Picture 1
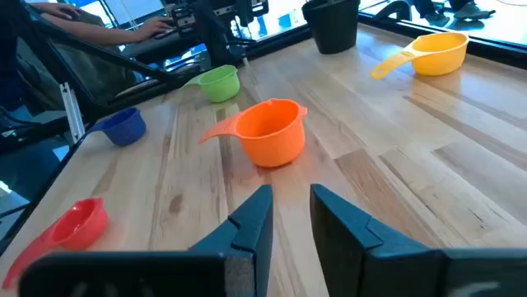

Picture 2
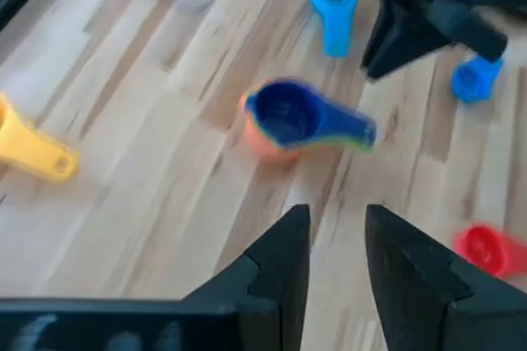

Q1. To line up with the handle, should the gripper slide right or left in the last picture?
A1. Left

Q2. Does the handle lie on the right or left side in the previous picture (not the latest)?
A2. Right

